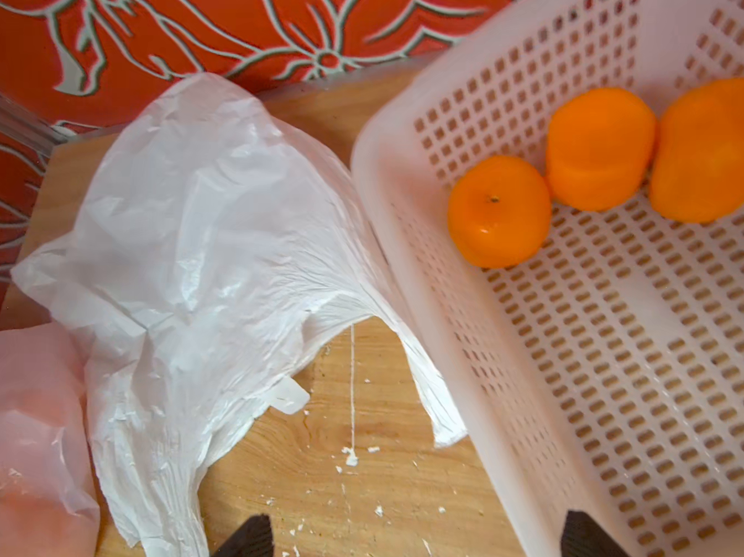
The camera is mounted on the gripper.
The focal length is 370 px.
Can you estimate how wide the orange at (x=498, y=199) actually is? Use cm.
About 7.3 centimetres
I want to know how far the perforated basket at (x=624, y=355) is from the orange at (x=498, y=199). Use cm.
About 13.6 centimetres
